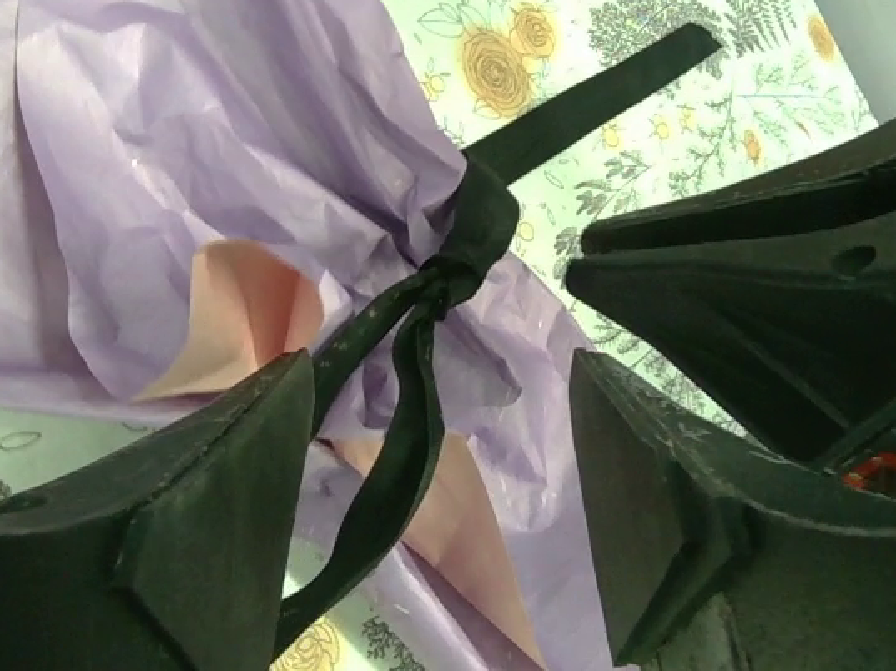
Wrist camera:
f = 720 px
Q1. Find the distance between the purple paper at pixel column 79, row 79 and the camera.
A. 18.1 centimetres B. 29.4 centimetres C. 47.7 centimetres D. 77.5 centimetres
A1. A. 18.1 centimetres

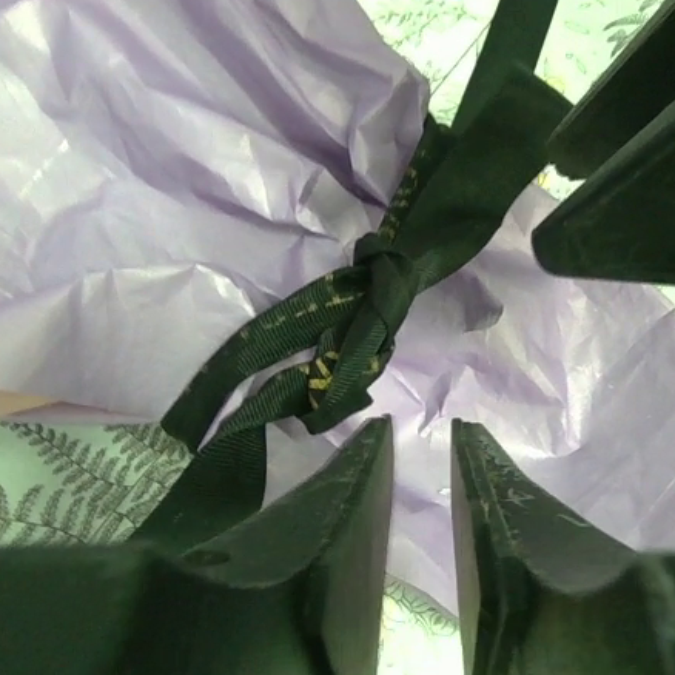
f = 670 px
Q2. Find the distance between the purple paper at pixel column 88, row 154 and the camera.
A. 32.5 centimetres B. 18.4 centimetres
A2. B. 18.4 centimetres

